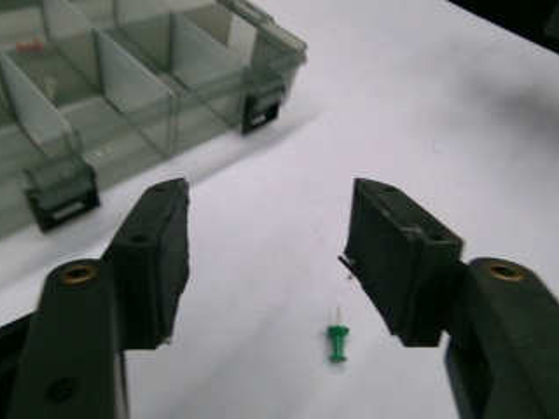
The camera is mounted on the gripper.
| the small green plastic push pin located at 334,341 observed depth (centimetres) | 16 |
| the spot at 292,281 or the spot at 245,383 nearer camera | spot at 245,383 |
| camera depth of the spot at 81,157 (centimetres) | 14 |
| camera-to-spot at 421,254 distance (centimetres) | 8 |
